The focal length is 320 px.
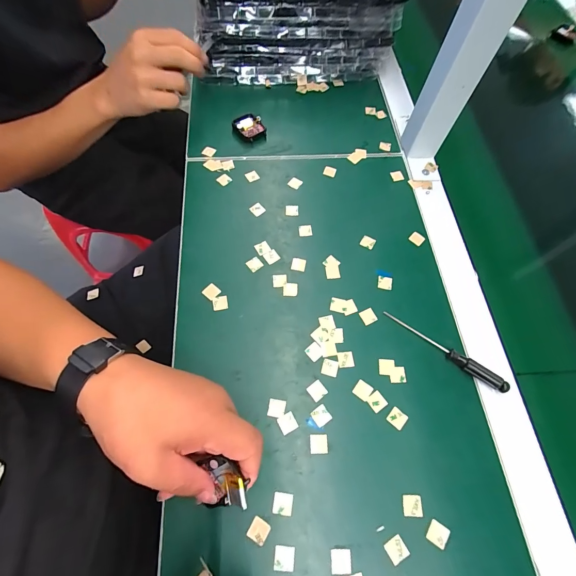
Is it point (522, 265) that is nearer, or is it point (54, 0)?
point (54, 0)

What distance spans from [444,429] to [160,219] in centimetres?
61.5

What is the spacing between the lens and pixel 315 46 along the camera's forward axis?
0.456 metres

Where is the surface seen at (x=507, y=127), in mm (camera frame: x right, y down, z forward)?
(925, -677, 1348)

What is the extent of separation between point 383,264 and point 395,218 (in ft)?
0.235

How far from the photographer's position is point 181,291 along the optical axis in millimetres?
349

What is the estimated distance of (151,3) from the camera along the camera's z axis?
1.920ft

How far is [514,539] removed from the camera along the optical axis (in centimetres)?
26.5

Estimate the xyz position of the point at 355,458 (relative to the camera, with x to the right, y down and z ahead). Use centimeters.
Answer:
(6.0, 15.3, 28.7)

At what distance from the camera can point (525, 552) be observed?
0.263 m

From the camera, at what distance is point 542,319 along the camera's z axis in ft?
2.559

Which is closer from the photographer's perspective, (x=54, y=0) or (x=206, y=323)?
(x=206, y=323)

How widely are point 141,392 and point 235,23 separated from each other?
480 mm

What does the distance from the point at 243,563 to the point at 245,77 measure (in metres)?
0.593

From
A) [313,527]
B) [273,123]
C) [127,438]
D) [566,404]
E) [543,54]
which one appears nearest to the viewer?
[127,438]

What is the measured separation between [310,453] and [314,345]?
10.0 cm

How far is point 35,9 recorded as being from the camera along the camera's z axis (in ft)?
1.672

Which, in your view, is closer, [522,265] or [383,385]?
[383,385]

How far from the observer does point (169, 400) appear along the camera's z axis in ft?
0.727

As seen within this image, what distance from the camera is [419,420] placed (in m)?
0.302

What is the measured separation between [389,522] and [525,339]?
755mm

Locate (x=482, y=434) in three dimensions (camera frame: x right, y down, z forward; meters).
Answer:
(0.180, 0.136, 0.296)

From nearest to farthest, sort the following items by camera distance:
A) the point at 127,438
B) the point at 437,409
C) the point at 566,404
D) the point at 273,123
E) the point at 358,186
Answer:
1. the point at 127,438
2. the point at 437,409
3. the point at 358,186
4. the point at 273,123
5. the point at 566,404
